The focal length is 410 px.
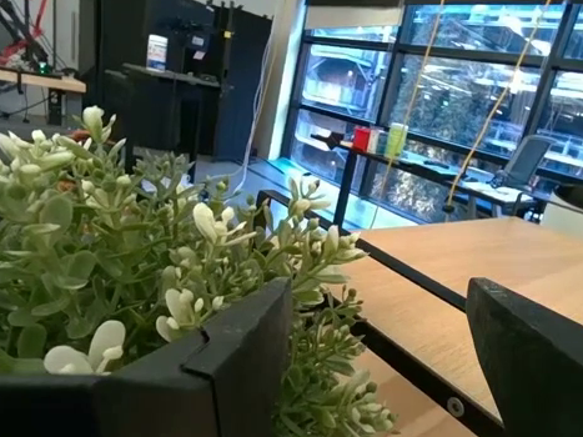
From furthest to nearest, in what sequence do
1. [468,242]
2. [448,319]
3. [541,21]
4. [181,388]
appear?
[541,21] → [468,242] → [448,319] → [181,388]

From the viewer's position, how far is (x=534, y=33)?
2985mm

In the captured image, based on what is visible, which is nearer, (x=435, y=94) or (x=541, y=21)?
(x=541, y=21)

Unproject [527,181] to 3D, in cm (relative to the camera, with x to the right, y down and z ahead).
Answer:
(163.8, -25.7, 264.0)

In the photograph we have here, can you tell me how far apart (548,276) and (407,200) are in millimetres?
3096

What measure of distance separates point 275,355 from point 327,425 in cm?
4.6

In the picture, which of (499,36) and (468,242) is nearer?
(468,242)

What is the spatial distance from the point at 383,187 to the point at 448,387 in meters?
3.40

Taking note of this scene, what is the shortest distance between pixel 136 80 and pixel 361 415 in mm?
2973

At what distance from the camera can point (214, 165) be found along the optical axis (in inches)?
154.72

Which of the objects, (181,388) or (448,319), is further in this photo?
(448,319)

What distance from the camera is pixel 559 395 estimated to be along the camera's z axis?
0.202ft

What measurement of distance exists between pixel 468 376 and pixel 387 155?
2377 millimetres

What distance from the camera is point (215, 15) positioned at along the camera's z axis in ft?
8.98

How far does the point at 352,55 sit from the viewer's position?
401.7 centimetres

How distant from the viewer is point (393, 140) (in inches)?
94.98

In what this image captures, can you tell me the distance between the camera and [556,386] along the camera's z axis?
0.205ft

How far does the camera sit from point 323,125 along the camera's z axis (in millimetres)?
4301

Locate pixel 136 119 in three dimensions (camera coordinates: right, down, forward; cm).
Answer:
(-107.5, -69.6, 295.5)

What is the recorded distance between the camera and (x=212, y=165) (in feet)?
12.87

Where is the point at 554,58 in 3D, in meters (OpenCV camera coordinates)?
(2.045, -1.252, 2.927)

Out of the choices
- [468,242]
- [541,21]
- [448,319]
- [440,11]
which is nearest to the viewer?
[448,319]

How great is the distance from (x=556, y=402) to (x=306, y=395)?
0.08 metres
